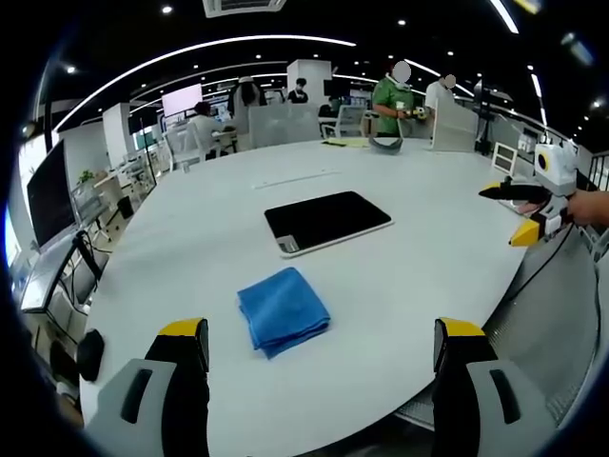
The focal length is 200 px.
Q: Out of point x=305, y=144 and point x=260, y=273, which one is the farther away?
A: Point x=305, y=144.
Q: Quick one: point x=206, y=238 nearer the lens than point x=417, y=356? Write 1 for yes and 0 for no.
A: 0
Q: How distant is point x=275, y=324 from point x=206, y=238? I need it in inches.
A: Approximately 10.2 inches.
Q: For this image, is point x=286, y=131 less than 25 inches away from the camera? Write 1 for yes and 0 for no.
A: 0
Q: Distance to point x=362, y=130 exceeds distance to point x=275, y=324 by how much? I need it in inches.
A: Approximately 100.3 inches.
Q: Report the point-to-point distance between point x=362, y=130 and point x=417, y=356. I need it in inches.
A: Approximately 124.0 inches.
